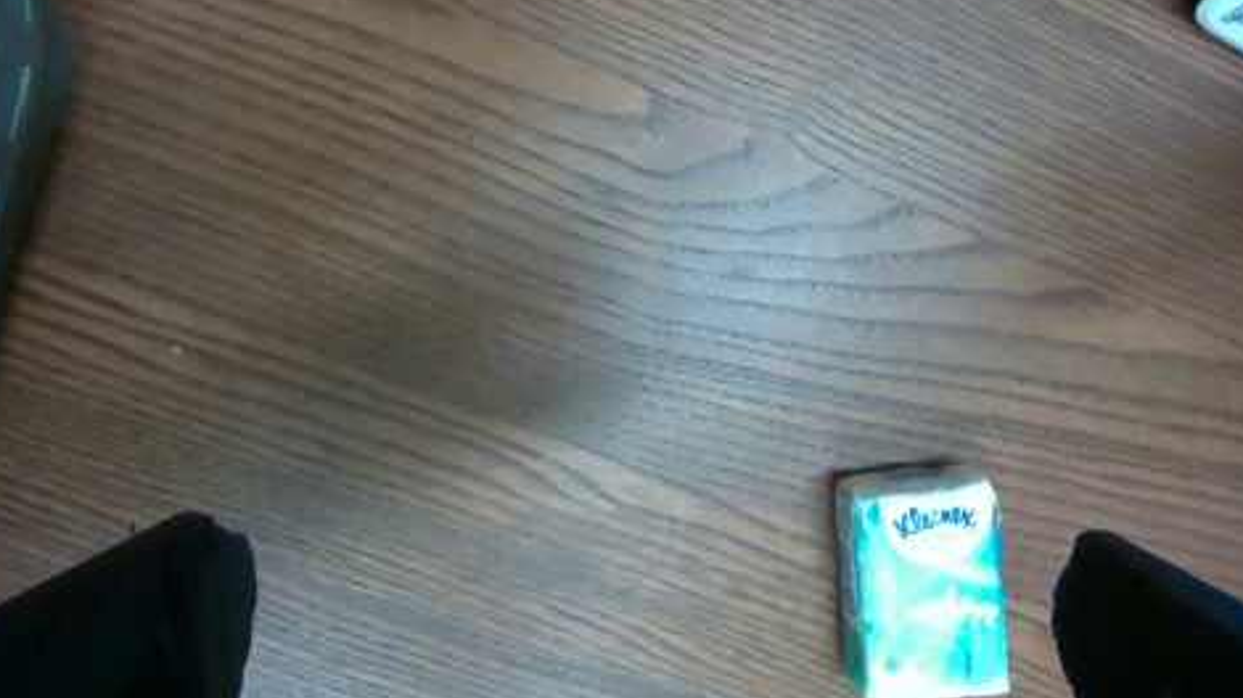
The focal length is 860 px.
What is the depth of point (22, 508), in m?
0.272
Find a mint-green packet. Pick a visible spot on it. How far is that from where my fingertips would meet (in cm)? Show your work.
Where the fingertips would meet: pixel (638, 572), depth ≈ 9.5 cm
Mint-green packet: pixel (916, 514), depth ≈ 28.5 cm
Ahead = object depth - fingertip depth = 28.5 - 9.5 = 19.0 cm
Right of the fingertips ≈ 9.0 cm
Down from the fingertips ≈ 4.8 cm
Distance = sqrt(ahead^2 + right^2 + down^2) = sqrt(19.0^2 + 9.0^2 + 4.8^2) = 21.6 cm
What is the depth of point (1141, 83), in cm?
31.7
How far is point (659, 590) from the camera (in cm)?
30.3
